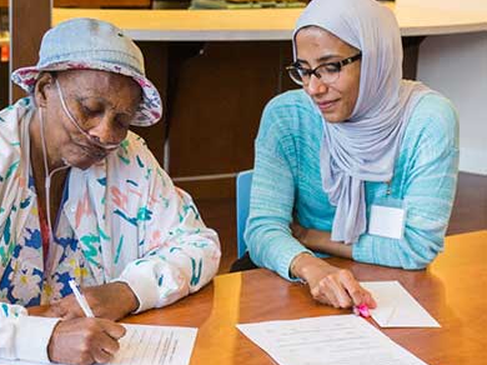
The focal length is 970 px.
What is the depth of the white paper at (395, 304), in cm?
187.9
